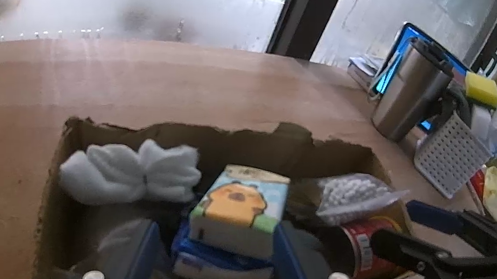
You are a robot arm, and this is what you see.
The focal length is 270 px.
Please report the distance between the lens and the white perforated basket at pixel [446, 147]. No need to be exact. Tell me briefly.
Looks like 12 inches.
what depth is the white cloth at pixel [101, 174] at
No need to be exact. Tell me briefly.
6 inches from the camera.
